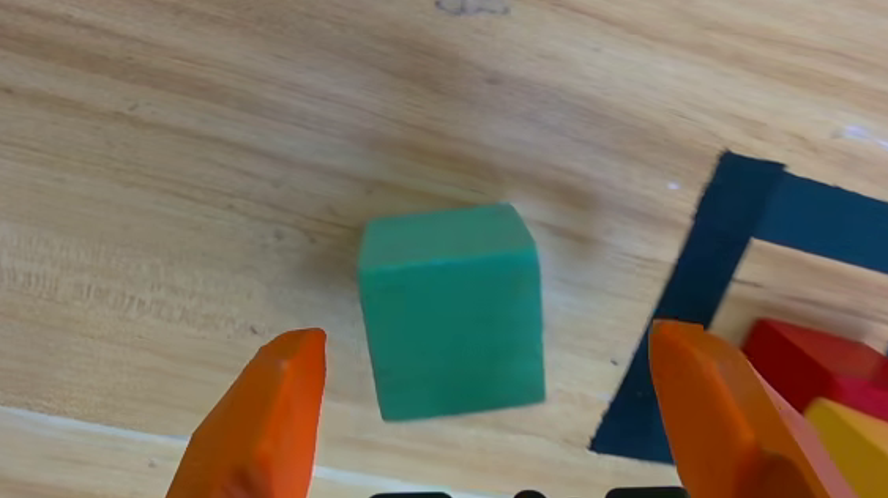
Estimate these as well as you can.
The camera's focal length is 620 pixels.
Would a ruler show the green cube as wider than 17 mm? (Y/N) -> Y
